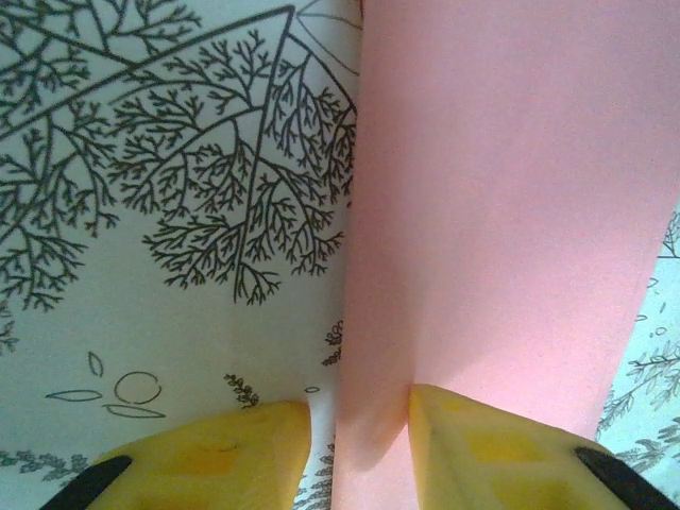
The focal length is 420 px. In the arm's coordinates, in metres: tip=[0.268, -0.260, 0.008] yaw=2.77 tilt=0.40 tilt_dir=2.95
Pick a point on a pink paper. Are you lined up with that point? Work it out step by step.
Pink paper: at (517, 148)
Going straight down, the gripper lands at: (351, 406)
Gap right in the image ≈ 0.037 m
Gap up in the image ≈ 0.055 m
Image right, in the arm's axes = (cos(yaw), sin(yaw)) = (cos(2.77), sin(2.77)) = (-0.932, 0.363)
Image up, in the arm's axes = (-sin(yaw), cos(yaw)) = (-0.363, -0.932)
Move = gap right * image right + gap up * image up = 0.037 * (-0.932, 0.363) + 0.055 * (-0.363, -0.932) = (-0.054, -0.038) m
Goal = tip + move = (0.268, -0.260) + (-0.054, -0.038) = (0.214, -0.298) m
Distance to move = sqrt((-0.054)^2 + (-0.038)^2) = 0.066 m
Lined up (within 0.02 m)? 0.066 >= 0.02, so no
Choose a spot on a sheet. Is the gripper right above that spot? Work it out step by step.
Sheet: at (177, 132)
Going straight down, the gripper lands at: (351, 406)
Gap right in the image ≈ -0.027 m
Gap up in the image ≈ 0.061 m
Image right, in the arm's axes = (cos(yaw), sin(yaw)) = (cos(2.77), sin(2.77)) = (-0.932, 0.363)
Image up, in the arm's axes = (-sin(yaw), cos(yaw)) = (-0.363, -0.932)
Move = gap right * image right + gap up * image up = -0.027 * (-0.932, 0.363) + 0.061 * (-0.363, -0.932) = (0.003, -0.067) m
Goal = tip + move = (0.268, -0.260) + (0.003, -0.067) = (0.271, -0.327) m
Distance to move = sqrt(0.003^2 + (-0.067)^2) = 0.067 m
Lined up (within 0.02 m)? 0.067 >= 0.02, so no
